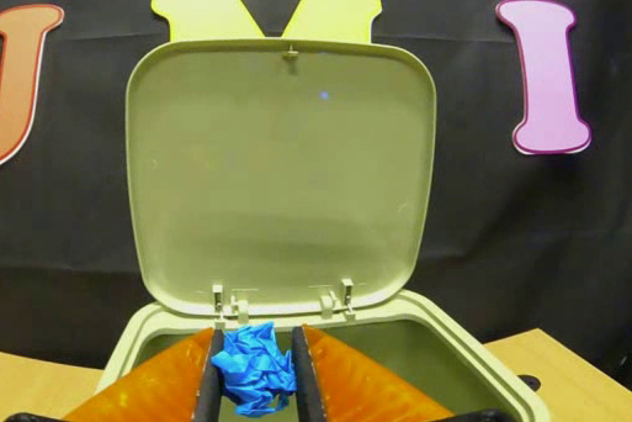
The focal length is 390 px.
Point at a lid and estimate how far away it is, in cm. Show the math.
Location: (276, 125)
Edge pixels: (128, 177), (430, 177)
Apparent span = 430 - 128 = 302 px
True span ~ 18.2 cm
Depth = focal length * true span / apparent span = 390 * 18.2 / 302 = 23.5 cm
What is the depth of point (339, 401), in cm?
8.7
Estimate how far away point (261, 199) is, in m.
0.225
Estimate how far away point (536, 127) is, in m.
0.522
